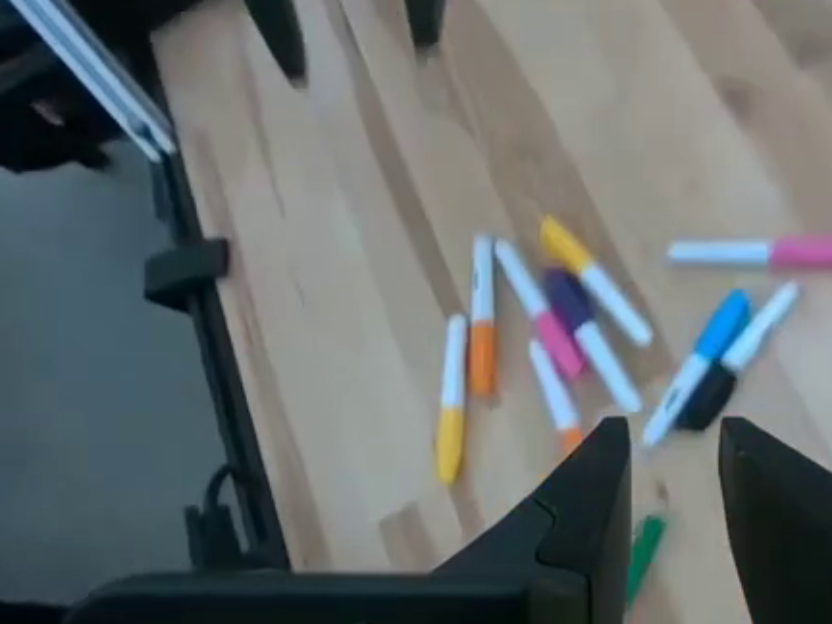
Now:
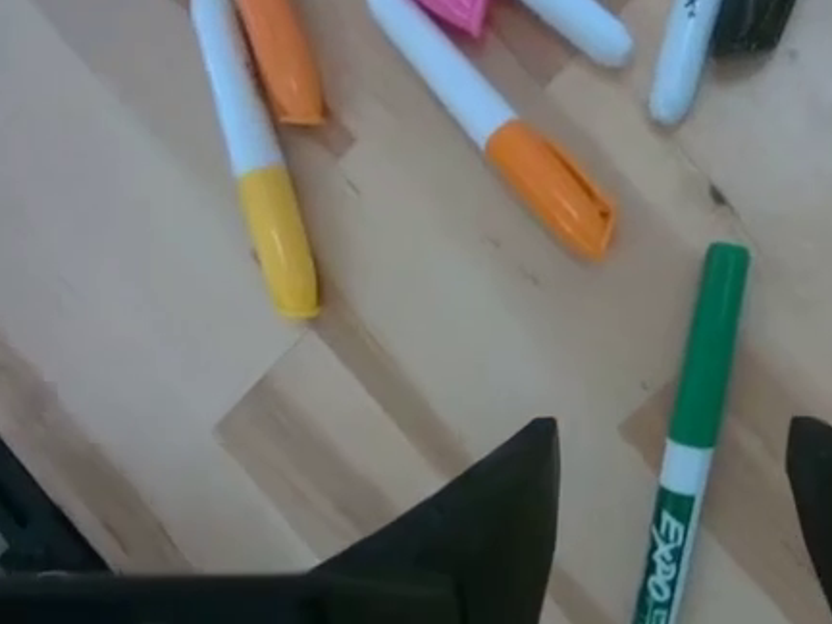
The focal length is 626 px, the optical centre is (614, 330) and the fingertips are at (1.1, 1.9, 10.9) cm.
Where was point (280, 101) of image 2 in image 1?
[472, 379]
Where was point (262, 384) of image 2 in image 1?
[410, 506]
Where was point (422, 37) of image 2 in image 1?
[548, 374]
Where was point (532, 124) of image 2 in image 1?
[585, 427]
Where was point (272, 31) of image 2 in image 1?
[482, 349]
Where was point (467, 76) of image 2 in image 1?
[562, 397]
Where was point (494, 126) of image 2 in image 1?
[567, 424]
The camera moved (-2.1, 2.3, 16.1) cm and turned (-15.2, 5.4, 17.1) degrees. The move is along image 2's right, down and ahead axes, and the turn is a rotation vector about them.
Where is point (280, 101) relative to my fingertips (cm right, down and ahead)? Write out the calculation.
Same point in image 1: (472, 379)
Lens distortion: small
With the camera's turn undone = (472, 379) rotated by (15.2, -5.4, -17.1) degrees = (404, 263)
Shift in y = 263 - 101 = 162 px
Pixels from centre = 263 - 330 = -67 px
Depth = (focal length * move down - pixels from centre * move ahead) / shift = (626 * 2.3 - (-67) * 16.1) / 162 = (1439.8 - (-1078.7)) / 162 = 2518.5 / 162 = 15.5 cm
Right of the camera = (x - centre x) * depth / focal length = (280 - 614) * 15.5 / 626 = -8.3 cm
Down from the camera = (y - centre y) * depth / focal length = (101 - 330) * 15.5 / 626 = -5.7 cm
Offset = (right, down, depth) - fingertips = (-8.3, -5.7, 15.5) - (1.1, 1.9, 10.9) = (-9.4, -7.6, 4.6) cm
Between the fingers? no
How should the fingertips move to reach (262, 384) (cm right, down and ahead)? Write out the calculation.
Same point in image 1: (410, 506)
Lens distortion: small
With the camera's turn undone = (410, 506) rotated by (15.2, -5.4, -17.1) degrees = (391, 400)
Shift in x = 391 - 262 = 129 px
Pixels from centre = 391 - 614 = -223 px
Depth = (focal length * move right - pixels from centre * move ahead) / shift = (626 * (-2.1) - (-223) * 16.1) / 129 = (-1314.6 - (-3590.3)) / 129 = 2275.7 / 129 = 17.6 cm
Right of the camera = (x - centre x) * depth / focal length = (262 - 614) * 17.6 / 626 = -9.9 cm
Down from the camera = (y - centre y) * depth / focal length = (384 - 330) * 17.6 / 626 = 1.5 cm
Offset = (right, down, depth) - fingertips = (-9.9, 1.5, 17.6) - (1.1, 1.9, 10.9) = (-11.0, -0.4, 6.7) cm
Between the fingers? no
